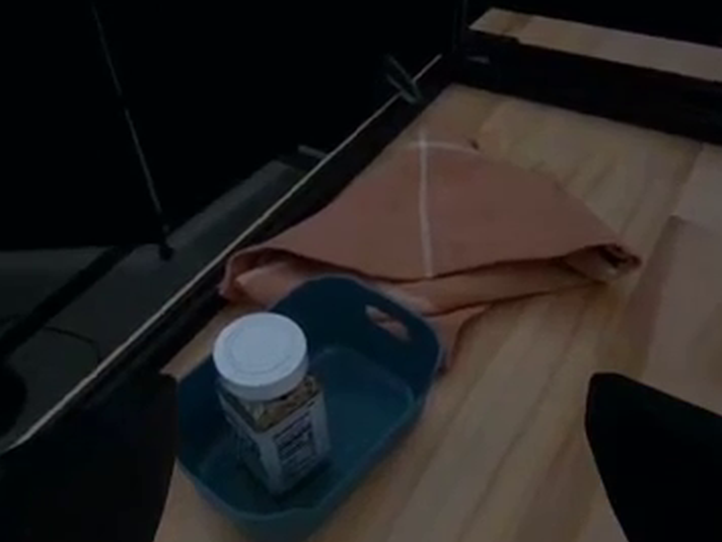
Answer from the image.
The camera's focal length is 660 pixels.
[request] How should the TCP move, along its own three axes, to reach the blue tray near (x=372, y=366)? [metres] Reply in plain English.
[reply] In the end effector's own frame, reaching the blue tray near (x=372, y=366) takes a move of 0.017 metres to the right, 0.135 metres down and 0.291 metres forward.
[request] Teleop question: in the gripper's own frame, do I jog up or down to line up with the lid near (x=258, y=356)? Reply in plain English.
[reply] To aim directly at the lid near (x=258, y=356), the end effector must shift, in its own frame, down.
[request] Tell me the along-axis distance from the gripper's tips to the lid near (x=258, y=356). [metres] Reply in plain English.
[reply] Only counting the approach direction, the lid near (x=258, y=356) is forward of the fingertip plane by 0.185 metres.
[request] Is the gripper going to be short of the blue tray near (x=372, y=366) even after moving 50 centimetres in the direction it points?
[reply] No.
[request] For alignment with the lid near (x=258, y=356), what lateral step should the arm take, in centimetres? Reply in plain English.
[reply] Relative to the jaws, the side-to-side position of the lid near (x=258, y=356) is 4.4 centimetres to the left.
